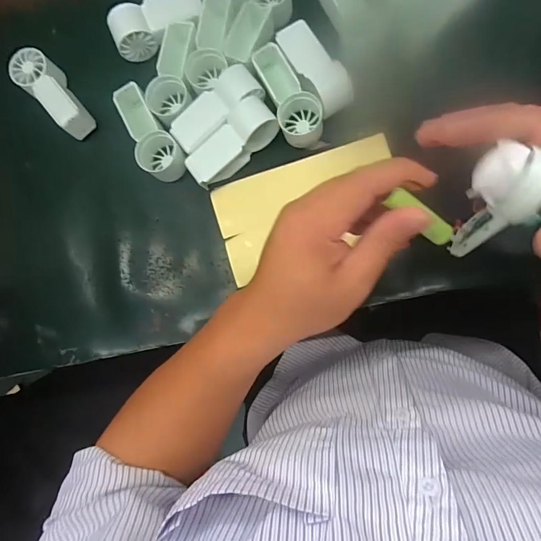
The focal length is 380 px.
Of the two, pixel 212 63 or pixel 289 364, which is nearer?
pixel 212 63

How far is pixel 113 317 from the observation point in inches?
15.30

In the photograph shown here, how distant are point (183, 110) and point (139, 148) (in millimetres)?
55

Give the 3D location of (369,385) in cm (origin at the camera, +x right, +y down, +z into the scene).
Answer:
(8.7, 10.1, 32.9)

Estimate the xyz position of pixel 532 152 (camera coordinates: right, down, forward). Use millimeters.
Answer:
(135, -60, 196)

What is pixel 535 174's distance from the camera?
0.192 meters

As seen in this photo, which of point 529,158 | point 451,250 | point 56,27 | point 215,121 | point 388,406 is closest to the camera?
point 529,158

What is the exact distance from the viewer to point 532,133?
203 mm

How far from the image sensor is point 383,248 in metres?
0.219

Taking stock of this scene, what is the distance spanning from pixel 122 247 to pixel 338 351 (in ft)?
0.916

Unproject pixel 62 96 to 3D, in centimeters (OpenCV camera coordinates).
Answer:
(-20.3, -16.9, 38.6)

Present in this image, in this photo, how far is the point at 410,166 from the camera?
20.6 centimetres

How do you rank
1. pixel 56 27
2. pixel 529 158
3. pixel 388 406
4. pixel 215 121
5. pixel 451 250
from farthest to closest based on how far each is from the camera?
pixel 56 27 → pixel 215 121 → pixel 388 406 → pixel 451 250 → pixel 529 158

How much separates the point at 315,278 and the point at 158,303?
216mm

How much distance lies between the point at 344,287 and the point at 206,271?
19.4cm

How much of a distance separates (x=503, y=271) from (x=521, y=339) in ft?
0.320

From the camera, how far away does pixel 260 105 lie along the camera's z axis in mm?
355

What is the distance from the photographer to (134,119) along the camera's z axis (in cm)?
39.6

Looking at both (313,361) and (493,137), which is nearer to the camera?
(493,137)

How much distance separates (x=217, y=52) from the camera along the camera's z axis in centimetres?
37.2

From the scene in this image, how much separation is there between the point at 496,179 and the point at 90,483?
0.334m

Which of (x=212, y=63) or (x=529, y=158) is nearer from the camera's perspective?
(x=529, y=158)

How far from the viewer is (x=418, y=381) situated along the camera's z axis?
0.323 meters
